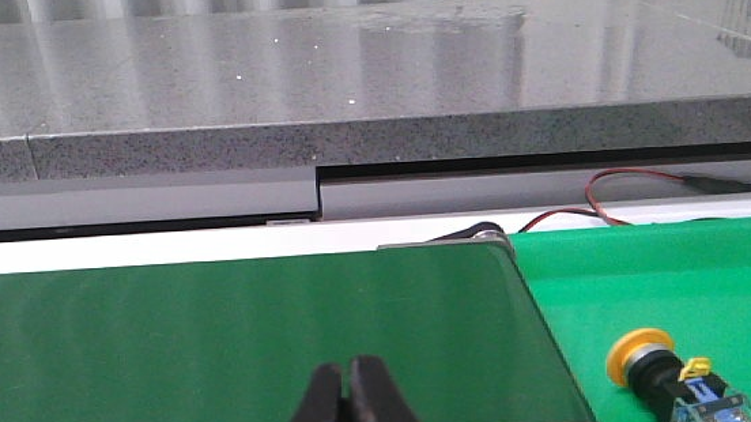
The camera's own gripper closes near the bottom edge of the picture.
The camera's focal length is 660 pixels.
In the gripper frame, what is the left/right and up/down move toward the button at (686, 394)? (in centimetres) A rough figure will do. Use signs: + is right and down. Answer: (15, 10)
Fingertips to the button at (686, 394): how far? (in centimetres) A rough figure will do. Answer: 23
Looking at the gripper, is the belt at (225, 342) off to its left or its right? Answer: left
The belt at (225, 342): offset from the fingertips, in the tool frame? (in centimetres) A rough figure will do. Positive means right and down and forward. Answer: (-5, 8, 16)
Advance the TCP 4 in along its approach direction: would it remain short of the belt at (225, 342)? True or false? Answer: True
